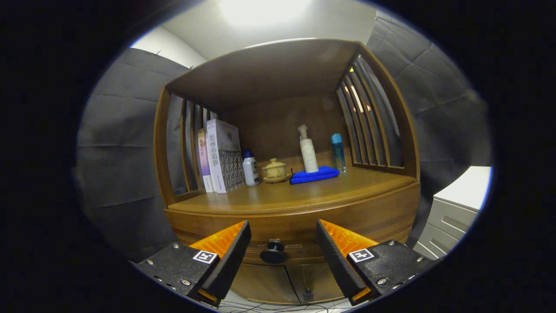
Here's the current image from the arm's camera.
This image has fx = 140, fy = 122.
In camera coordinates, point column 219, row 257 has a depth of 0.067 m.
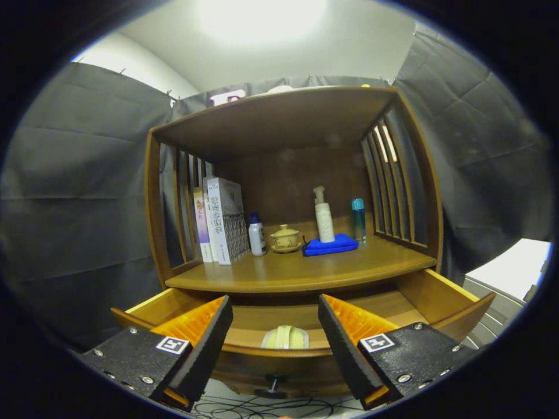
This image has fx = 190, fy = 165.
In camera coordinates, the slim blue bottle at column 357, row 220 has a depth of 0.518 m.
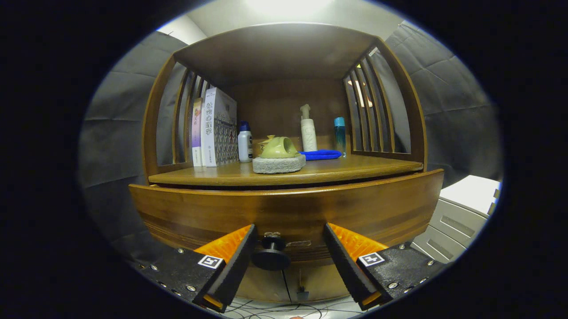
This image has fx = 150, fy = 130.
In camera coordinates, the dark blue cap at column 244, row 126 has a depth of 0.404 m.
